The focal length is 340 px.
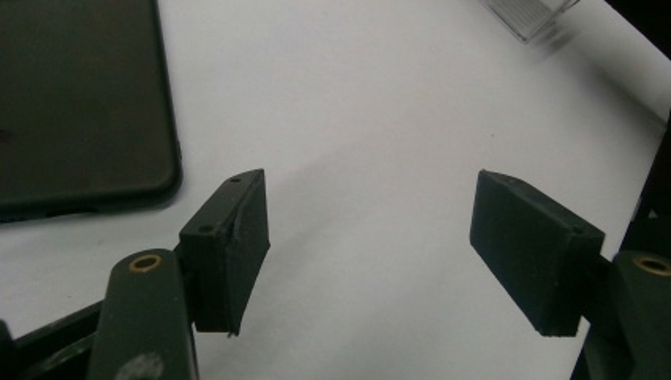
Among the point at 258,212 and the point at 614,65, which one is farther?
the point at 614,65

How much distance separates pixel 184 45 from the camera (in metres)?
0.176

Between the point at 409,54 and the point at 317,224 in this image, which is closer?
the point at 317,224

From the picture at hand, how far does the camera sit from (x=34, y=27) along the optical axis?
0.142 m

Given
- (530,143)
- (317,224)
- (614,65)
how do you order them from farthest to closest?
(614,65), (530,143), (317,224)

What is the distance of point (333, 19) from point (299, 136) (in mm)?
100

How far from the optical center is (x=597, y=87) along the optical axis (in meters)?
0.317

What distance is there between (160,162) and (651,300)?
150mm

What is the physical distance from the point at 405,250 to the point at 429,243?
0.016m

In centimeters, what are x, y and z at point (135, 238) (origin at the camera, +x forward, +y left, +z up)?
(13.0, 7.6, -1.9)

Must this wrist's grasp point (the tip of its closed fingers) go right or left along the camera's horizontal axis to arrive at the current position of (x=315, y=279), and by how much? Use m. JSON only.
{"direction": "left", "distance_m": 0.019}

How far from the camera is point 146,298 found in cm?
5.8

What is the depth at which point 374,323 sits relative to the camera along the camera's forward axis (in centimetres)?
14.9

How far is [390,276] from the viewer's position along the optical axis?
0.531 feet

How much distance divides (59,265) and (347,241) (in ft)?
0.364

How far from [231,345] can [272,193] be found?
65mm

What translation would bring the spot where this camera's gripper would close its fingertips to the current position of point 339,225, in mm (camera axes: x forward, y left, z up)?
(51, 8, -11)

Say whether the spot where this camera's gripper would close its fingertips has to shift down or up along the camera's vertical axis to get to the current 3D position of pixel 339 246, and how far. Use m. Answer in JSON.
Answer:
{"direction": "down", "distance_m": 0.020}

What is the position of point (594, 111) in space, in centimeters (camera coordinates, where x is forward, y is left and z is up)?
(29.7, -22.8, 6.8)

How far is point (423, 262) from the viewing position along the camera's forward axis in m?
0.172

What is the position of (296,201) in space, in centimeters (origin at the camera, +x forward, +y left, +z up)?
(16.1, 1.7, -0.6)

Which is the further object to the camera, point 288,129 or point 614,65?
point 614,65

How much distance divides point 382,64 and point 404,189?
0.090m

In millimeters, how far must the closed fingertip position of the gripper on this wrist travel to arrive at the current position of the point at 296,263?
52

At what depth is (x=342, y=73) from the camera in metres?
0.208

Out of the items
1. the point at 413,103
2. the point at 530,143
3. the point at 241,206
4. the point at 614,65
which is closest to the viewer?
the point at 241,206

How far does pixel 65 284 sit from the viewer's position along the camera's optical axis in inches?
4.61
